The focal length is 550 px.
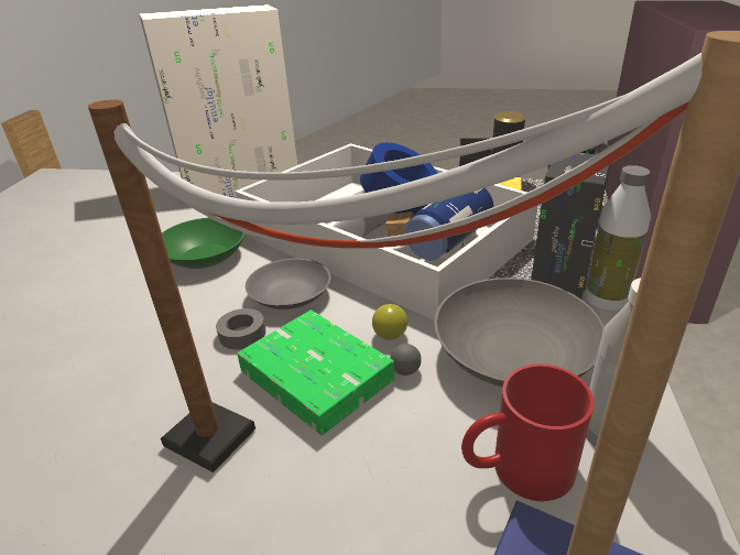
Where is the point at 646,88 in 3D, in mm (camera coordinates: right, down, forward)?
(100, -69, 191)

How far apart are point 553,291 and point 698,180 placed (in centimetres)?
47.9

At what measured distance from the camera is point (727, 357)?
191.5 cm

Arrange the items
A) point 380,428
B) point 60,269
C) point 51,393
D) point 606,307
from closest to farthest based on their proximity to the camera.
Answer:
1. point 380,428
2. point 51,393
3. point 606,307
4. point 60,269

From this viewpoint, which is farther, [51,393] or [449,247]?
[449,247]

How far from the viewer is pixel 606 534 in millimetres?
308

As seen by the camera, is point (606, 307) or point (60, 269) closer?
point (606, 307)

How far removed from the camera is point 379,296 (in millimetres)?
731

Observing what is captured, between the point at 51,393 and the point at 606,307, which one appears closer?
the point at 51,393

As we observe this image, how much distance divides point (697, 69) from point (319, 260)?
2.087 feet

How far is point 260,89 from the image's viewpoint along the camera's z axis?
929mm

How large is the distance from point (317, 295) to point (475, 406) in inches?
9.83

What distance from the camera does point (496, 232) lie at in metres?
0.722

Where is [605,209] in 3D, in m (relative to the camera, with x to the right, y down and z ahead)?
(0.280, -0.081, 0.632)

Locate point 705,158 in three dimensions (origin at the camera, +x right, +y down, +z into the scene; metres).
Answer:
(0.118, -0.042, 0.185)

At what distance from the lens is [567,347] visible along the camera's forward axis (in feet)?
2.008

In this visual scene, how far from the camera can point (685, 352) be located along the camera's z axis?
1.948 meters

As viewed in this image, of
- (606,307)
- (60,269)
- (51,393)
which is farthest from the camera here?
(60,269)

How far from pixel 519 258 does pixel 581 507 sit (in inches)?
20.30

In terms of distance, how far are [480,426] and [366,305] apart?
304mm

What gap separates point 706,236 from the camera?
0.654ft

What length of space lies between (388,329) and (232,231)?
35.1 centimetres

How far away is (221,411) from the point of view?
556 millimetres
